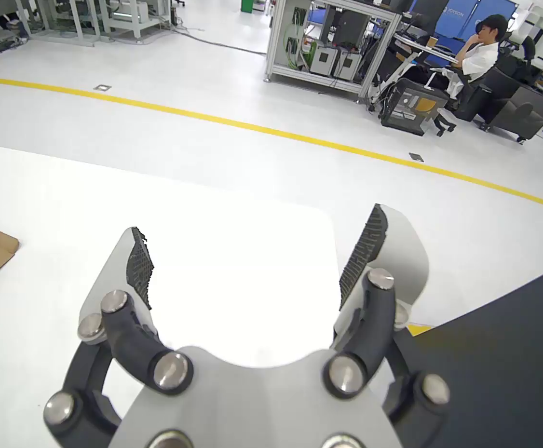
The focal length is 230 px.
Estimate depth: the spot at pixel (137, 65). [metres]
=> 2.366m
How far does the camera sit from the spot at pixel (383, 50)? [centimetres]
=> 231.0cm
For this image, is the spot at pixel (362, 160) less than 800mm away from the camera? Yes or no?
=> no
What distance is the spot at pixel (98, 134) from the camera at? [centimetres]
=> 151.9cm
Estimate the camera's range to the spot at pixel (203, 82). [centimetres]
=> 232.2cm
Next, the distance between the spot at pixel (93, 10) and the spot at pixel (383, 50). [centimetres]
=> 365.3cm
